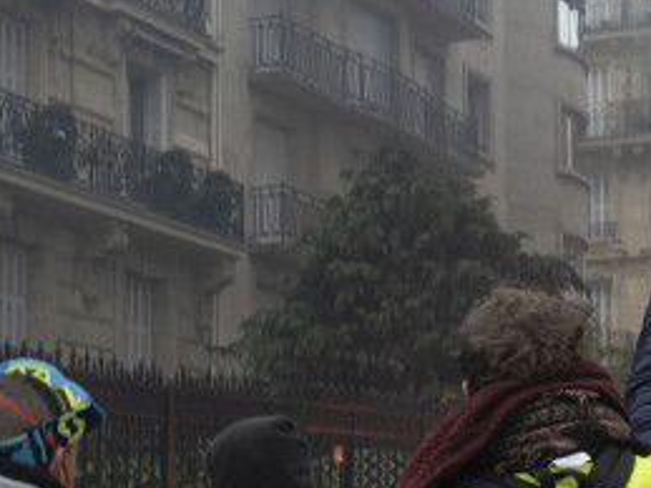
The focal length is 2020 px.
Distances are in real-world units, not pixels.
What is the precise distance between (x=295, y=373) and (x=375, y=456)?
907cm

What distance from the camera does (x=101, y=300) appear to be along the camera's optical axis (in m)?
26.4

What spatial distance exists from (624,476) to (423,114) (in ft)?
104

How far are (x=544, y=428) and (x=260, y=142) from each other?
27640 mm

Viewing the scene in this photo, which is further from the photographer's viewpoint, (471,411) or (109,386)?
(109,386)

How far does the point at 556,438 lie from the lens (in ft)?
11.0

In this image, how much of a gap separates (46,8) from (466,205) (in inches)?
229

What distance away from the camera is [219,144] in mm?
29359

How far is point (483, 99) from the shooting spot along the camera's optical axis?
127 feet

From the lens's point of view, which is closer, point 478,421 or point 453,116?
point 478,421

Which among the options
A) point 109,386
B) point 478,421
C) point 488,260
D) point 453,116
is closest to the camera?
point 478,421

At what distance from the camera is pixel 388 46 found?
3445 cm

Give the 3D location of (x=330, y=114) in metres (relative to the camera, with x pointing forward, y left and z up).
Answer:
(32.03, -0.08, 2.04)

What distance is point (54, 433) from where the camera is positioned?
10.9 feet

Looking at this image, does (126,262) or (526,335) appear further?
(126,262)

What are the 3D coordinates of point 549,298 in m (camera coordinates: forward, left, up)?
(3.53, -0.39, -0.09)

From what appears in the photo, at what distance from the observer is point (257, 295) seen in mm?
30325

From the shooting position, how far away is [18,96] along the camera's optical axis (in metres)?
24.7

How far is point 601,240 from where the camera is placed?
177 feet

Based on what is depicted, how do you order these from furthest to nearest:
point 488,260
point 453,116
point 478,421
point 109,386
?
point 453,116 > point 488,260 > point 109,386 > point 478,421

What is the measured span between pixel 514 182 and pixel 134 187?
13.3 m

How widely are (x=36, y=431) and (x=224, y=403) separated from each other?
11.9 m

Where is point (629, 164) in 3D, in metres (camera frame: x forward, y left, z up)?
(53.92, -8.16, 2.13)
